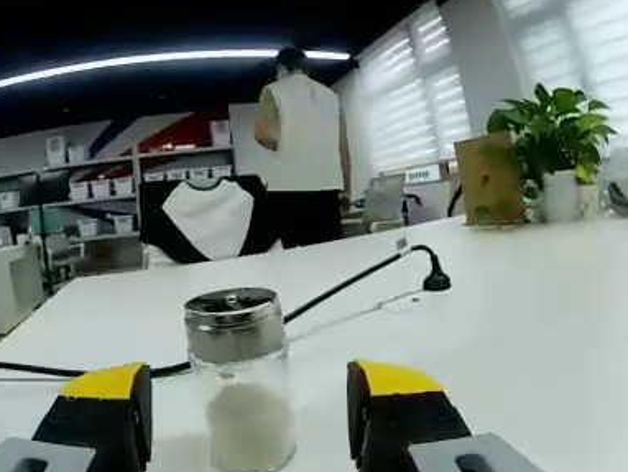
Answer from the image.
Q: Does the gap between the lens and the surface at x=207, y=288 exceed 1.3m? Yes or no?
A: No
Q: Camera-to-surface at x=285, y=23 range, in metres? Round it.
A: 3.1m
Q: the depth at the surface at x=166, y=124, in metres? Round it.
A: 4.5m
Q: need distance the surface at x=207, y=288 to the surface at x=166, y=124
[metres] Round it.
A: 4.7m
Q: How far is the surface at x=423, y=120 from me, looking through this camera, in metres? Round it.
A: 3.3m
Q: what is distance between the surface at x=423, y=120 and the surface at x=9, y=321
[metres] Round it.
A: 4.3m
